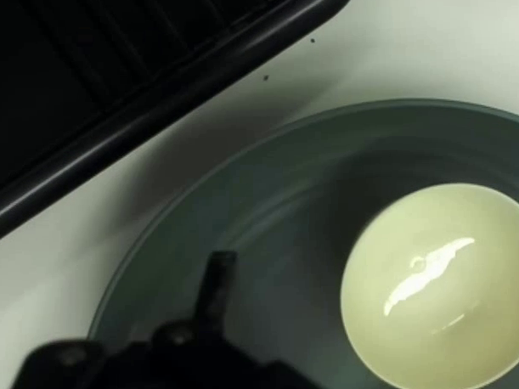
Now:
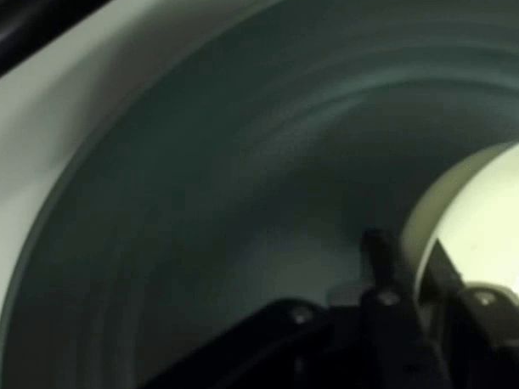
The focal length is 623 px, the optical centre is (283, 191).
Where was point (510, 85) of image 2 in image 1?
[436, 181]
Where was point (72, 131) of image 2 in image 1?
[123, 211]
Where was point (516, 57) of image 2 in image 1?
[438, 165]
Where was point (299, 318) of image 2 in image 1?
on the gripper
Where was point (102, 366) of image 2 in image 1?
hidden
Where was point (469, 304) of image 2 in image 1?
on the gripper
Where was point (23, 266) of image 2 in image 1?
[98, 314]
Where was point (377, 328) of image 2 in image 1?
on the gripper
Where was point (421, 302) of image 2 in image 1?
on the gripper
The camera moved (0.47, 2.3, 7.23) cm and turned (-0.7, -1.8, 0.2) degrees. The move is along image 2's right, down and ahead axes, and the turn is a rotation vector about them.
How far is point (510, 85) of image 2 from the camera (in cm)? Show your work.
Same point in image 1: (436, 181)
Lens distortion: small
Corrected for the turn = (436, 181) rotated by (0.7, 1.8, -0.2) degrees = (457, 173)
Disparity in y = 173 - 85 = 88 px
Pixels from centre = 173 - 191 = -18 px
Depth = (focal length * move down - pixels from centre * move ahead) / disparity = (623 * 2.3 - (-18) * 7.23) / 88 = (1432.9 - (-130.14)) / 88 = 1563.04 / 88 = 17.8 cm
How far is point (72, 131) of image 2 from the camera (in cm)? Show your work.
Same point in image 1: (123, 211)
Lens distortion: small
Corrected for the turn = (123, 211) rotated by (0.7, 1.8, -0.2) degrees = (144, 204)
Disparity in y = 204 - 131 = 73 px
Pixels from centre = 204 - 191 = 13 px
Depth = (focal length * move down - pixels from centre * move ahead) / disparity = (623 * 2.3 - 13 * 7.23) / 73 = (1432.9 - 93.99) / 73 = 1338.91 / 73 = 18.3 cm
